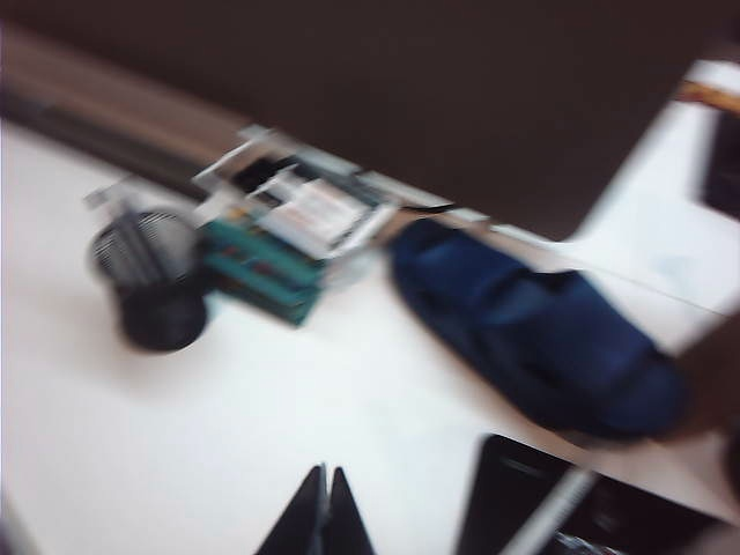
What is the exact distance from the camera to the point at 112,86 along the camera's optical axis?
25.15 inches

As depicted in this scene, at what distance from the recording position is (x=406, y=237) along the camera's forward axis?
23.69 inches

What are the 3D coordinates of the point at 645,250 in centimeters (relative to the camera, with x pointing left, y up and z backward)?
(-35.6, 3.4, -69.9)

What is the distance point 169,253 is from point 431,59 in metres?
0.32

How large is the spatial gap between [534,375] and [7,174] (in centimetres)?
60.2

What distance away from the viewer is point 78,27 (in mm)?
641

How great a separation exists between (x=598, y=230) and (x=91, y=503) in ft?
2.11

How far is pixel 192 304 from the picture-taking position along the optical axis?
1.549 feet

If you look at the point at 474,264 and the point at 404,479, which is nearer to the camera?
the point at 404,479

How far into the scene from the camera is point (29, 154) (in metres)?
0.61

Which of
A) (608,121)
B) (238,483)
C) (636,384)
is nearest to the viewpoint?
(238,483)

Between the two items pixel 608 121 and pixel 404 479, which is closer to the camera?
pixel 404 479

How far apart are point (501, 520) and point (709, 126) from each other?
2.745 feet

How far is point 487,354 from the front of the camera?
0.52m

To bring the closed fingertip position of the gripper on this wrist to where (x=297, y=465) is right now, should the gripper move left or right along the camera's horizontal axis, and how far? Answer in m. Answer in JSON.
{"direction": "left", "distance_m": 0.058}

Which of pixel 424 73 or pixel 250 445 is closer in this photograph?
pixel 250 445

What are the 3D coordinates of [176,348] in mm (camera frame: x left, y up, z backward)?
(187, -68, -492)

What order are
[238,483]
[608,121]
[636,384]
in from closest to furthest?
[238,483]
[636,384]
[608,121]

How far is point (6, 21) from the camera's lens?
668mm

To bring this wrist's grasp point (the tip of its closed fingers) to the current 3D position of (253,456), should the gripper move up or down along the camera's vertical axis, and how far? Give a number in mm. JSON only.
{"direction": "down", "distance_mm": 115}

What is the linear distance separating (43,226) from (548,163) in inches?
21.43

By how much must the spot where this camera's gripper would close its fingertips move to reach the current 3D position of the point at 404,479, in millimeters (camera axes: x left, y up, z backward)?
(-33, -138, -359)

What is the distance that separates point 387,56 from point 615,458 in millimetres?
456

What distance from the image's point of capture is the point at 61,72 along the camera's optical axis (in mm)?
647

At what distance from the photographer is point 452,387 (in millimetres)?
519

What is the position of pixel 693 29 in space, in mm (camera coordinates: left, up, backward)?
(-269, 210, -447)

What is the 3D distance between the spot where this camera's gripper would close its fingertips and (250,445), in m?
0.38
